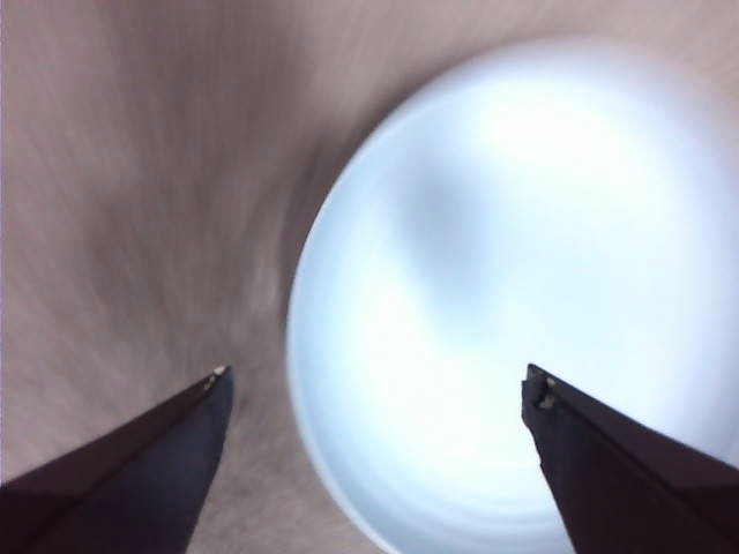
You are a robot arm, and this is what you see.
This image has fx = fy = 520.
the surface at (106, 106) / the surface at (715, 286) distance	10.0 inches.
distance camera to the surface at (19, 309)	7.8 inches.
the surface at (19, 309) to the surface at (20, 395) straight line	1.3 inches.
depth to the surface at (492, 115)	7.9 inches.
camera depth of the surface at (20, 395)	7.8 inches.
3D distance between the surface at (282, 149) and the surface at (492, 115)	3.2 inches.
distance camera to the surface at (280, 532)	8.3 inches.
